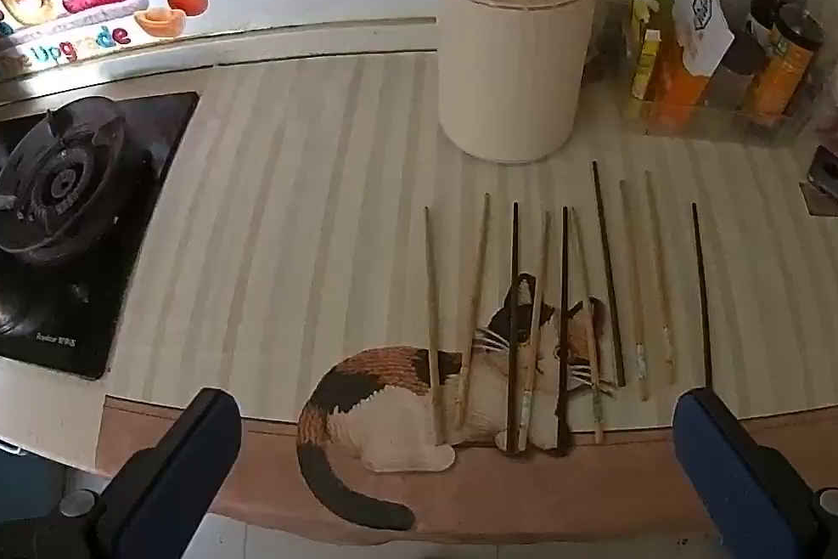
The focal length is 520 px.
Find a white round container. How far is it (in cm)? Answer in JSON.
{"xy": [515, 16], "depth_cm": 37.3}
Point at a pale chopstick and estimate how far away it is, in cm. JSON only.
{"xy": [666, 304], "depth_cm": 45.1}
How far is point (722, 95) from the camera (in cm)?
50.1
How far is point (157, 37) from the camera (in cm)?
59.0
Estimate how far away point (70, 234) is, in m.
0.452
